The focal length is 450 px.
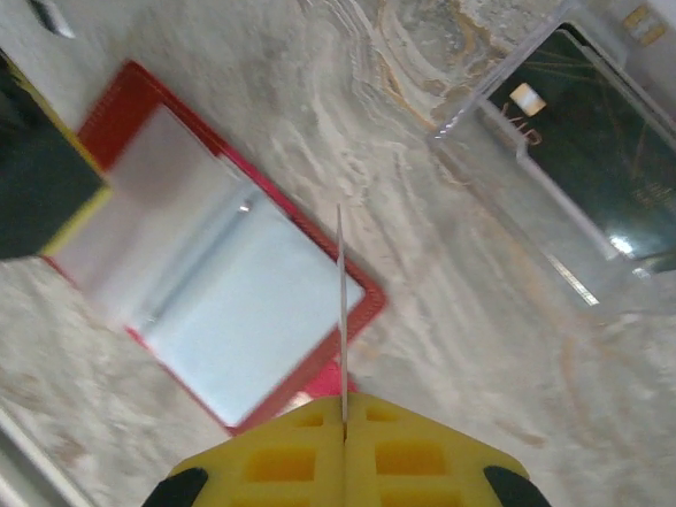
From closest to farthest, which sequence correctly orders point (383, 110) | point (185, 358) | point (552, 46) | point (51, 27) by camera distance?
point (51, 27)
point (552, 46)
point (383, 110)
point (185, 358)

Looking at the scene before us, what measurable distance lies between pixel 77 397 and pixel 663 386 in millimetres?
282

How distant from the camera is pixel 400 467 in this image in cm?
7.3

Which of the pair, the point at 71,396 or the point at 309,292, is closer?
the point at 309,292

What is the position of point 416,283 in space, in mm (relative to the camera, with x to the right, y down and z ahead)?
(35, 13, 202)

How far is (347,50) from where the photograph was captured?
19.2cm

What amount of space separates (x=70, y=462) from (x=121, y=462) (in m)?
0.03

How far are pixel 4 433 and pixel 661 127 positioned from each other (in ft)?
1.07

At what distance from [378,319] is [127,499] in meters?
0.17

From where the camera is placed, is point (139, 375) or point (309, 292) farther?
point (139, 375)

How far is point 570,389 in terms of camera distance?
0.20 m

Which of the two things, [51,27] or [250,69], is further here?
[250,69]

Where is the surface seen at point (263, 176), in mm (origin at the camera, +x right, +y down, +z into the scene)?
(-34, -35, 205)

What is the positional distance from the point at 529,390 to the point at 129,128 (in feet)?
0.72

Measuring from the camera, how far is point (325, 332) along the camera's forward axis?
0.21 metres

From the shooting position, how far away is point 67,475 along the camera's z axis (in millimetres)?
239

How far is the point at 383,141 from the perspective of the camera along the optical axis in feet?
0.64

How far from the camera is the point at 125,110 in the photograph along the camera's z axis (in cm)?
20.9

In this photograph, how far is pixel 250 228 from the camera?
20.5 cm

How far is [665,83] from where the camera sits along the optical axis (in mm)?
165

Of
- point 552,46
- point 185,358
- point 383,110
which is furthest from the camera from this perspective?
point 185,358

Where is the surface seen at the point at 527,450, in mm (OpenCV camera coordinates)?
(87, 90, 205)

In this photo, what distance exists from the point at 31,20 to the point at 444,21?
0.19 m
